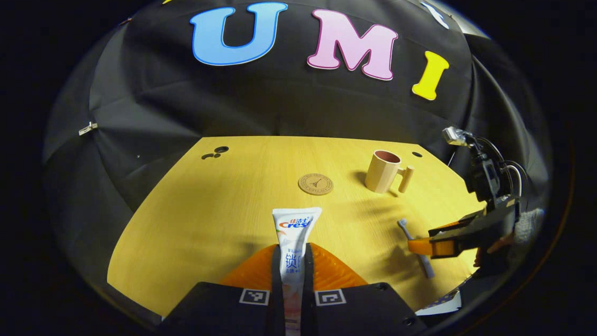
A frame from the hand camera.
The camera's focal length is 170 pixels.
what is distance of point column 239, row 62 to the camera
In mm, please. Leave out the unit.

443

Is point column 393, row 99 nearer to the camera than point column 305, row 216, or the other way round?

point column 305, row 216

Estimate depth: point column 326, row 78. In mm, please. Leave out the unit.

537

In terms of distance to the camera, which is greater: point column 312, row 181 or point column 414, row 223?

point column 312, row 181

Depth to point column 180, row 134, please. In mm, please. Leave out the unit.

577

